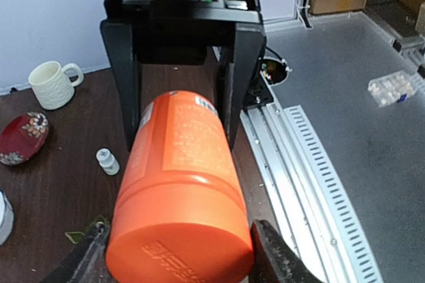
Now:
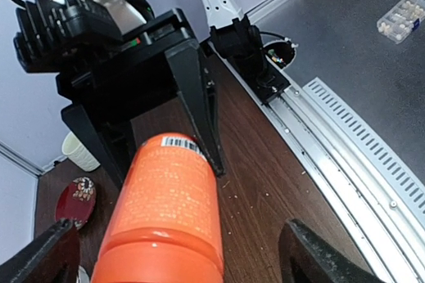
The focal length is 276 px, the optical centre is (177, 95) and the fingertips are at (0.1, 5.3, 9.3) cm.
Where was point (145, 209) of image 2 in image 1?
[201, 156]
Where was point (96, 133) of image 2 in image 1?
[131, 60]
